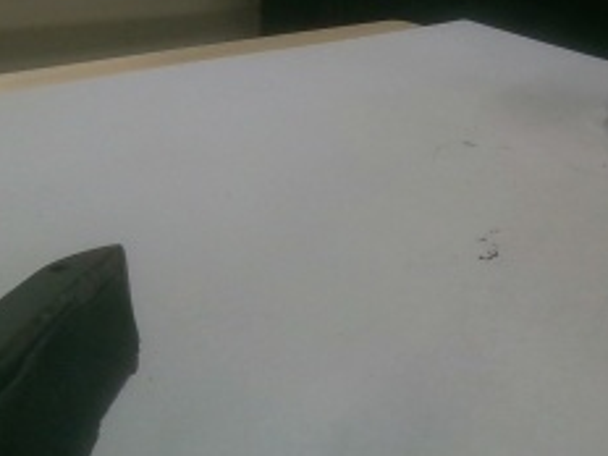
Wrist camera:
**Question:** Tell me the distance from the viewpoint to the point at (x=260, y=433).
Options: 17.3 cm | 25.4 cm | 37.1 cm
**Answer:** 17.3 cm

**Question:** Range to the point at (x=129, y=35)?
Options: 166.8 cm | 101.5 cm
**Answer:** 166.8 cm

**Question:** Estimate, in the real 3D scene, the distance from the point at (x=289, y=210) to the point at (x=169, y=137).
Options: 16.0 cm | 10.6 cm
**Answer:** 10.6 cm

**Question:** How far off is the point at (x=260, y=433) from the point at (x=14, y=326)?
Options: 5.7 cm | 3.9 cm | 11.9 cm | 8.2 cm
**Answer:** 11.9 cm

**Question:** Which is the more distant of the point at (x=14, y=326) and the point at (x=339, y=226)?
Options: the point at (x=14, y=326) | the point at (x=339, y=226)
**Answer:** the point at (x=339, y=226)

